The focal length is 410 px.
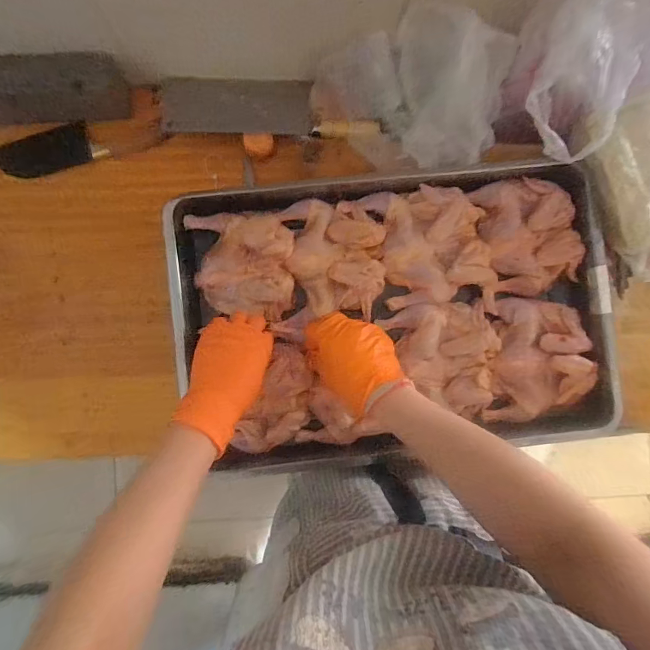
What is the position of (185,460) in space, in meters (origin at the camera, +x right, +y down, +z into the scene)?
(-0.132, 0.129, 0.392)

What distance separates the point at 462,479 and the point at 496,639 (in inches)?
5.72

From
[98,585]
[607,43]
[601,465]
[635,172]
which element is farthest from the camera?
[601,465]

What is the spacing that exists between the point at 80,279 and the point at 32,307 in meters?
0.082

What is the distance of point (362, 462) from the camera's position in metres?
0.586

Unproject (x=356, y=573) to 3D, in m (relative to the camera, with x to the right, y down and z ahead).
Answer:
(0.026, 0.202, 0.336)

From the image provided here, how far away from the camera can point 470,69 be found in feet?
1.712

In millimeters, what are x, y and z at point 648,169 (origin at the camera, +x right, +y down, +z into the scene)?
(417, -200, 533)

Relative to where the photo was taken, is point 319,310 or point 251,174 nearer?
point 319,310

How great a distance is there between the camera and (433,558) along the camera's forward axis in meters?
0.364

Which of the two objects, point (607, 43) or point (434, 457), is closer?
point (434, 457)

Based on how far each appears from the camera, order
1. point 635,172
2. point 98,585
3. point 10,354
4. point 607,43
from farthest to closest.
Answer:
point 10,354 > point 635,172 > point 607,43 > point 98,585

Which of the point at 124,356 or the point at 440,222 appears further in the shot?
the point at 124,356

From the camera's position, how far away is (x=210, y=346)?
0.471 meters

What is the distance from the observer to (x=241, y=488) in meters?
1.472

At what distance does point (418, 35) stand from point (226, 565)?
1.555 metres

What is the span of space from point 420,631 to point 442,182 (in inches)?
20.22

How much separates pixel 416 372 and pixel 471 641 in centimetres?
36.0

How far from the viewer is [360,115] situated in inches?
26.56

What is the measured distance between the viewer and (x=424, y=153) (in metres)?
0.577

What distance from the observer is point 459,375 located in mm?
583

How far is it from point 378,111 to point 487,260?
29.3 centimetres

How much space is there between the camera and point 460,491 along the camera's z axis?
38.4cm
